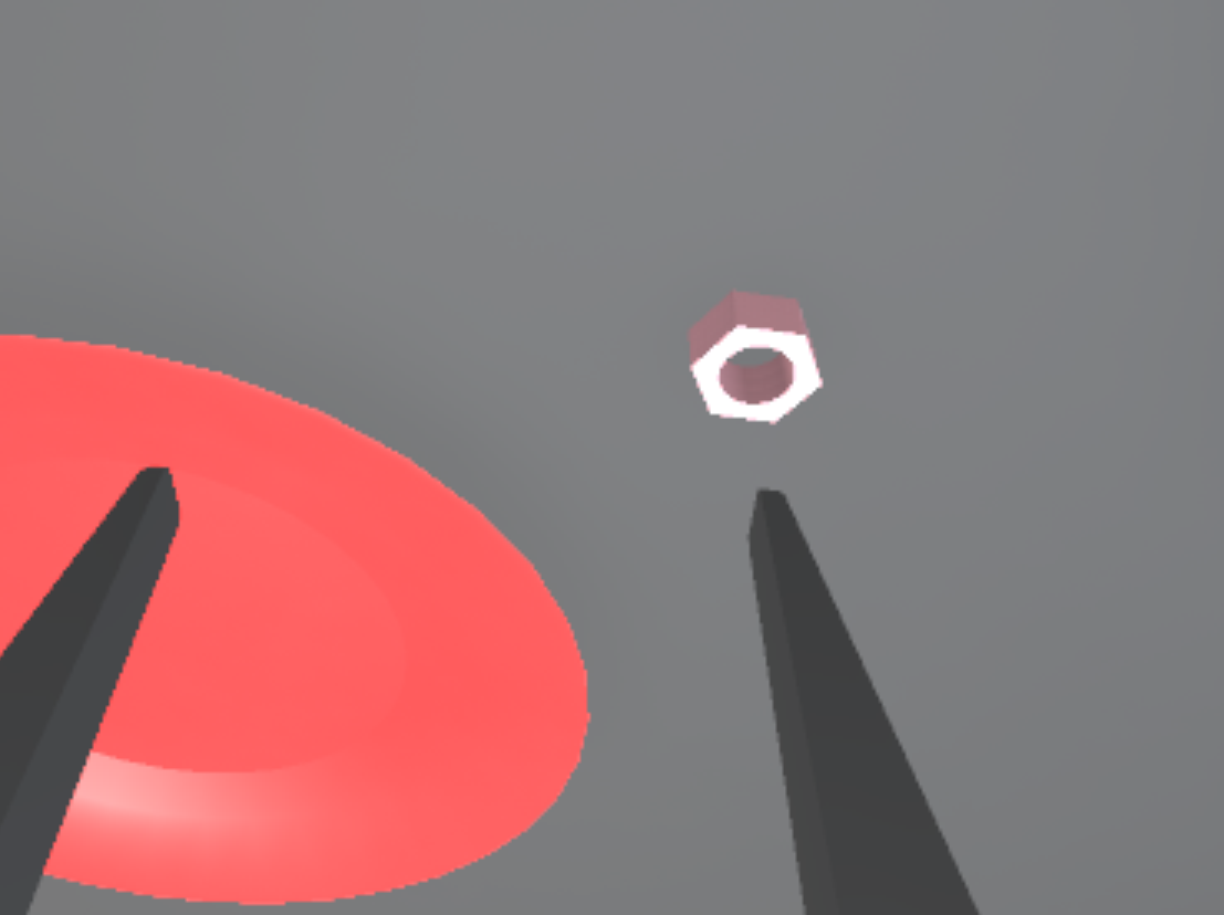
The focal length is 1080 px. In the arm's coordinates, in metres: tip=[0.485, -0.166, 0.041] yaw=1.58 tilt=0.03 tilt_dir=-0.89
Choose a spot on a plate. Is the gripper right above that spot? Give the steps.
Plate: pixel (257, 668)
Going straight down, the gripper lands at: (527, 90)
Gap right in the image ≈ -0.082 m
Gap up in the image ≈ -0.193 m
Image right, in the arm's axes = (cos(yaw), sin(yaw)) = (cos(1.58), sin(1.58)) = (-0.009, 1.000)
Image up, in the arm's axes = (-sin(yaw), cos(yaw)) = (-1.000, -0.009)
Move = gap right * image right + gap up * image up = -0.082 * (-0.009, 1.000) + (-0.193) * (-1.000, -0.009) = (0.194, -0.080) m
New position = tip + move = (0.485, -0.166) + (0.194, -0.080) = (0.679, -0.246) m
Distance to move = sqrt(0.194^2 + (-0.080)^2) = 0.210 m
Lined up (within 0.02 m)? 0.210 >= 0.02, so no
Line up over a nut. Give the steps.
Nut: pixel (757, 379)
Going straight down, the gripper lands at: (527, 90)
Gap right in the image ≈ 0.054 m
Gap up in the image ≈ -0.068 m
Image right, in the arm's axes = (cos(yaw), sin(yaw)) = (cos(1.58), sin(1.58)) = (-0.009, 1.000)
Image up, in the arm's axes = (-sin(yaw), cos(yaw)) = (-1.000, -0.009)
Move = gap right * image right + gap up * image up = 0.054 * (-0.009, 1.000) + (-0.068) * (-1.000, -0.009) = (0.068, 0.055) m
New position = tip + move = (0.485, -0.166) + (0.068, 0.055) = (0.553, -0.111) m
Distance to move = sqrt(0.068^2 + 0.055^2) = 0.087 m
Lined up to begin with (within 0.02 m)? 0.087 >= 0.02, so no
